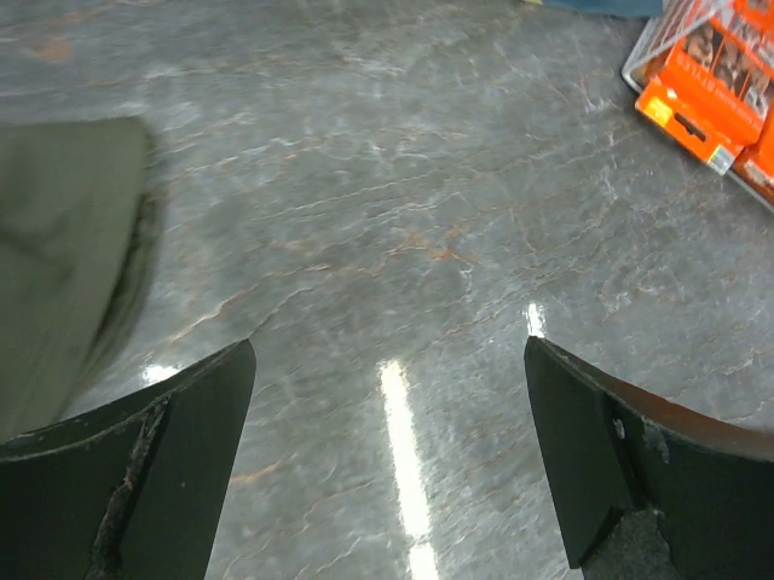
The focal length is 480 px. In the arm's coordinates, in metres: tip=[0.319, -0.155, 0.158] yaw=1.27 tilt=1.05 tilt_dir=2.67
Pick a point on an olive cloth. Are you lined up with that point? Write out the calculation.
Olive cloth: at (79, 216)
Spot straight below the gripper: (324, 356)
Error right in the picture ≈ -0.124 m
Error up in the picture ≈ 0.065 m
Picture right, in the arm's axes = (cos(yaw), sin(yaw)) = (cos(1.27), sin(1.27)) = (0.296, 0.955)
Picture up, in the arm's axes = (-sin(yaw), cos(yaw)) = (-0.955, 0.296)
Move = error right * picture right + error up * picture up = -0.124 * (0.296, 0.955) + 0.065 * (-0.955, 0.296) = (-0.099, -0.099) m
Goal = tip + move = (0.319, -0.155) + (-0.099, -0.099) = (0.220, -0.254) m
Length of the move = sqrt((-0.099)^2 + (-0.099)^2) = 0.140 m
Lined up (within 0.02 m)? 0.140 >= 0.02, so no
